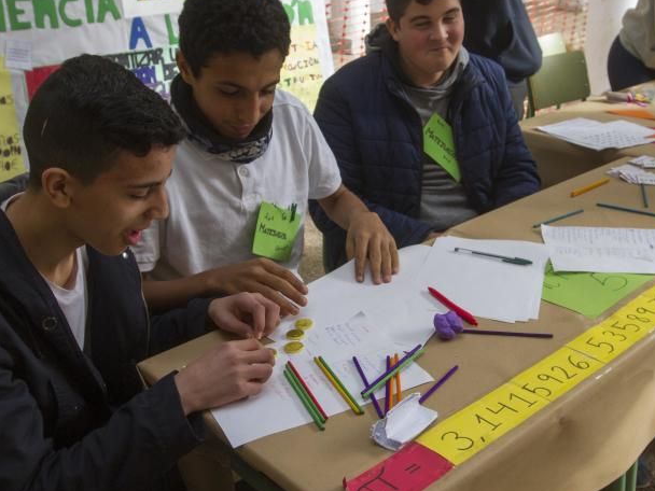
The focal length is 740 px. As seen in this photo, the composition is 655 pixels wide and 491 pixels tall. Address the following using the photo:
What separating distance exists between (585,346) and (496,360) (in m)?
0.15

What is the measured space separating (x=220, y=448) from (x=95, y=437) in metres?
0.16

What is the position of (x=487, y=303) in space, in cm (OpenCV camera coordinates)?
(27, 10, 124)

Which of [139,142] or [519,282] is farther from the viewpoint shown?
[519,282]

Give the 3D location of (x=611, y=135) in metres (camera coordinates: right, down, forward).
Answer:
(0.86, -0.33, 2.18)

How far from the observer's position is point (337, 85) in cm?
184

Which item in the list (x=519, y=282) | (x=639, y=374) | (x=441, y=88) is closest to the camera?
(x=639, y=374)

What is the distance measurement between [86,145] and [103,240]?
139mm

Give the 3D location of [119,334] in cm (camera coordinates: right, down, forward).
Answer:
(-34, 15, 123)

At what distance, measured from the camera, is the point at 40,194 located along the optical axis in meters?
1.02

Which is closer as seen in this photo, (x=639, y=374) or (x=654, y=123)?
(x=639, y=374)

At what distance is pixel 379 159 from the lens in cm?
183

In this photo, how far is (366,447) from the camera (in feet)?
3.03

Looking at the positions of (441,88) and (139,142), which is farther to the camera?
(441,88)

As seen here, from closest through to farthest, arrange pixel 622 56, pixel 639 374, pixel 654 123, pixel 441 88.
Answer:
pixel 639 374 < pixel 441 88 < pixel 654 123 < pixel 622 56

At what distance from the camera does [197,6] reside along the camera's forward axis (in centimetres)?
129

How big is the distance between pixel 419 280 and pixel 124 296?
51cm

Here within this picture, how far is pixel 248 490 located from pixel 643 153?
143 centimetres

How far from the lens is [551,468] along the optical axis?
100 cm

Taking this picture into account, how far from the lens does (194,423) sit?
3.25 ft

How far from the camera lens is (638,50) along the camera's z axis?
113 inches

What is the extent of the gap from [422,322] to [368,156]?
726 millimetres

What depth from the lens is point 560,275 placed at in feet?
4.35
